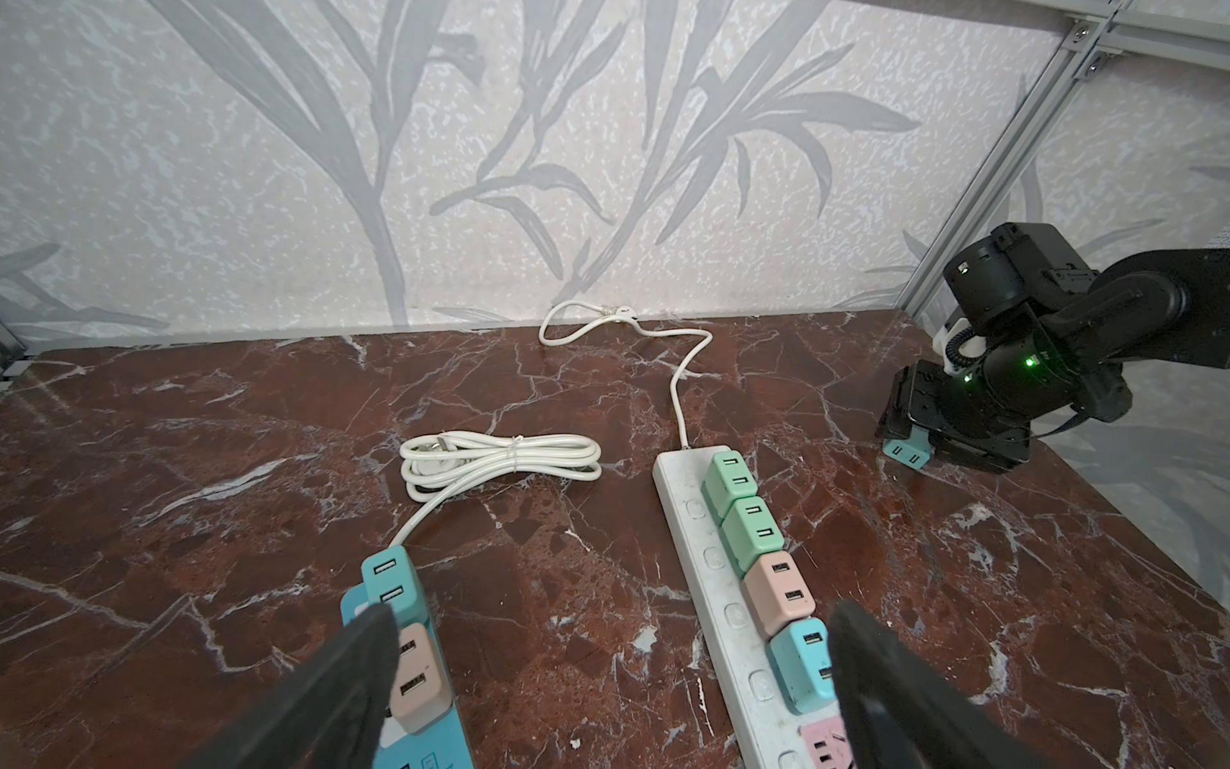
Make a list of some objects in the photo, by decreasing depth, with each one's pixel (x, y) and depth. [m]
1. coiled white cable: [435, 468]; 0.379 m
2. pink plug adapter: [775, 590]; 0.292 m
3. white power strip: [769, 735]; 0.275 m
4. pink plug adapter: [421, 692]; 0.231 m

